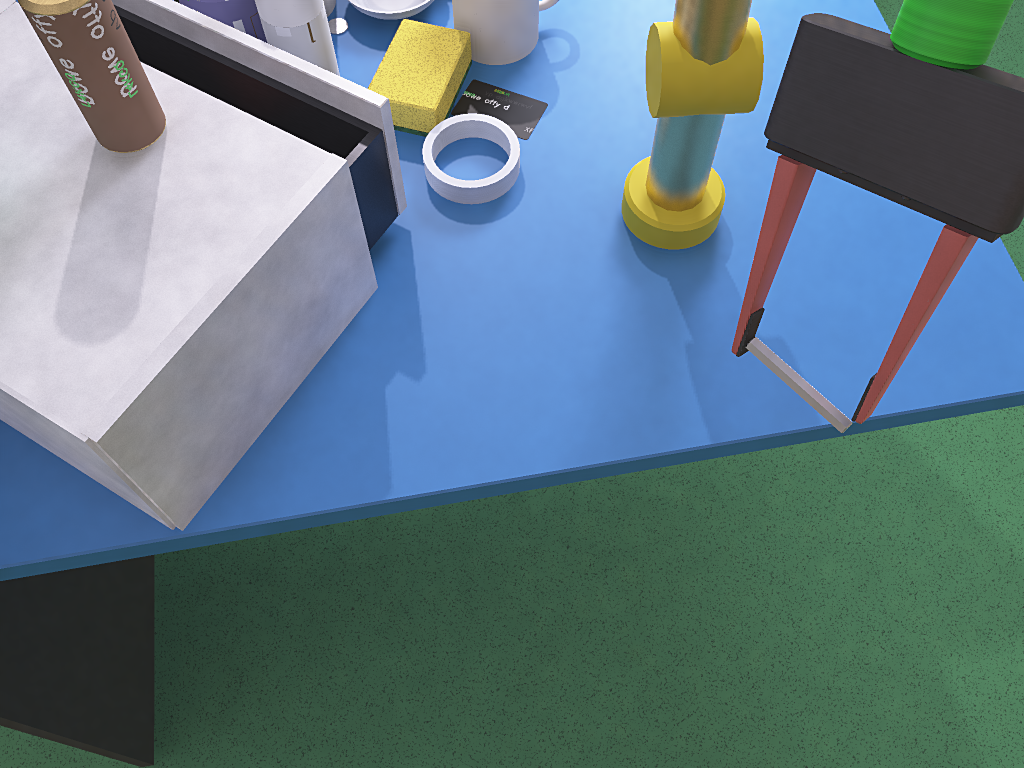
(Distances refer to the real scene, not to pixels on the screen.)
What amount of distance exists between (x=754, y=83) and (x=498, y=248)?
27.4 cm

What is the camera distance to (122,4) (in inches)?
32.66

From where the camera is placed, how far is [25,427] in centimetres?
72.0

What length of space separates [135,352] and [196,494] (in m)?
0.154

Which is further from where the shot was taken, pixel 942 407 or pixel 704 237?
pixel 704 237

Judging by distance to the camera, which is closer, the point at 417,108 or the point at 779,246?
the point at 779,246

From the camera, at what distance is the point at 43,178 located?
688mm

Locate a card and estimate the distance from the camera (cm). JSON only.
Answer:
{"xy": [501, 107], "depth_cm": 94.3}

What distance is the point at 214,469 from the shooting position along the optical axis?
0.733 metres

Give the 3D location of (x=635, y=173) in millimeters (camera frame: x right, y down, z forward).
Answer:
(114, -195, 857)

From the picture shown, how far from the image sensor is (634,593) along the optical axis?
5.457 feet

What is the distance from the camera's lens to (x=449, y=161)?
911 millimetres

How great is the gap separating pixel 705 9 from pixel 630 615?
1201 millimetres

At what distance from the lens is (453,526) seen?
1.726 m

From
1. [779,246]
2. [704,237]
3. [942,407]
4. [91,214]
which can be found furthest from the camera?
[704,237]

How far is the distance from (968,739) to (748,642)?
382 millimetres

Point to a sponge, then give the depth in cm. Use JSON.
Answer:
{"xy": [423, 74], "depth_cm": 91.1}

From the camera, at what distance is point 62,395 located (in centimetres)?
60.2

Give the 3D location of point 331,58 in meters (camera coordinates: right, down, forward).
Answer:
(-0.175, -0.315, 0.896)
